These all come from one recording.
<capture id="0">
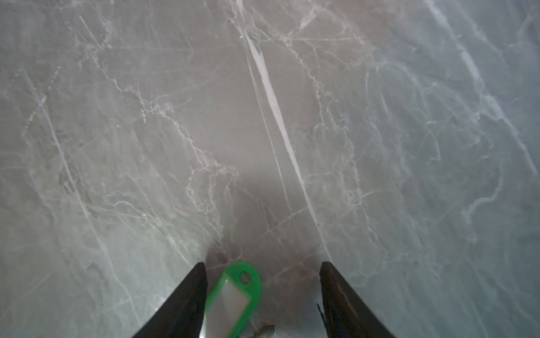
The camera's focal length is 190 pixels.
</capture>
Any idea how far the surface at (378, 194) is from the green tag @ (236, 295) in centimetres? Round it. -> 9
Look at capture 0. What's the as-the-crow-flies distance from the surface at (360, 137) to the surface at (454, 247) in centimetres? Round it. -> 8
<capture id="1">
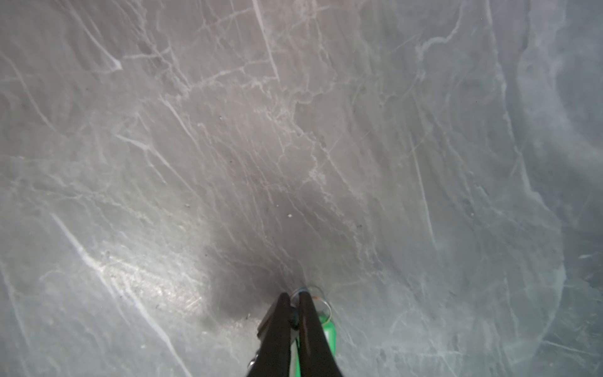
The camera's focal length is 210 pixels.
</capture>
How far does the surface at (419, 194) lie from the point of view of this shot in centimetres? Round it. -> 12
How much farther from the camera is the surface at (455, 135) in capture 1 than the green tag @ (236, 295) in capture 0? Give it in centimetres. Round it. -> 3
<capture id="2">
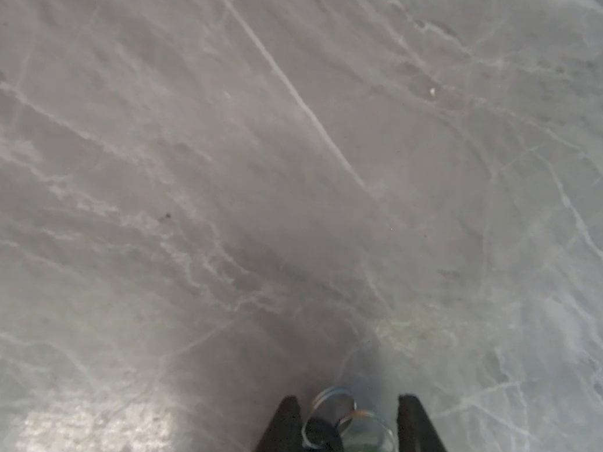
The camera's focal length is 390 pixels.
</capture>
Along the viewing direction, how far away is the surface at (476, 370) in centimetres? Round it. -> 11
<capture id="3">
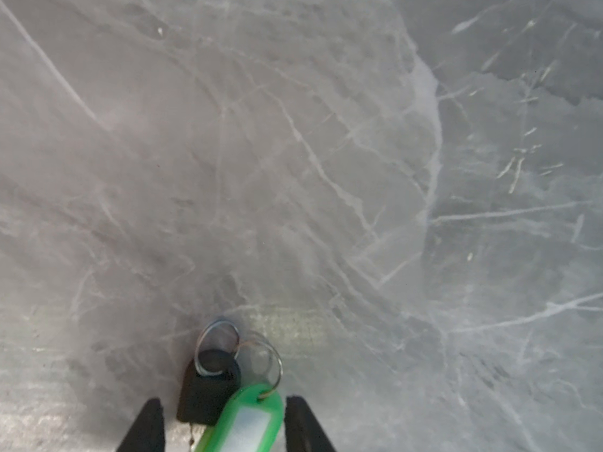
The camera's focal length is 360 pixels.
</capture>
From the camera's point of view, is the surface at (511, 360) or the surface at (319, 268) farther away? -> surface at (511, 360)
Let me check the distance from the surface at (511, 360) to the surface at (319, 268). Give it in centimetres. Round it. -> 9
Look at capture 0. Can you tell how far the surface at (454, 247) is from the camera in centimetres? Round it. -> 11
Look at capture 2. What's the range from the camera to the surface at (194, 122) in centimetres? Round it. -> 10
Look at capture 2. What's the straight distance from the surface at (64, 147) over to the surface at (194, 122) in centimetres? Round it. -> 3
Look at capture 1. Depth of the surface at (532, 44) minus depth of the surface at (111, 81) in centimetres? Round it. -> 4
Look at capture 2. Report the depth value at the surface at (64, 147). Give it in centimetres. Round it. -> 10
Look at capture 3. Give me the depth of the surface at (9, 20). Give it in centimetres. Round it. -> 8
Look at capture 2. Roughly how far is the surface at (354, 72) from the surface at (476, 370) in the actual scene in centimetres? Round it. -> 9
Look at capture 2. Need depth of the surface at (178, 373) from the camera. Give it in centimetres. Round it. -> 11
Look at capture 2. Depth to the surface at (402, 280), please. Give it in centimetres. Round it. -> 11
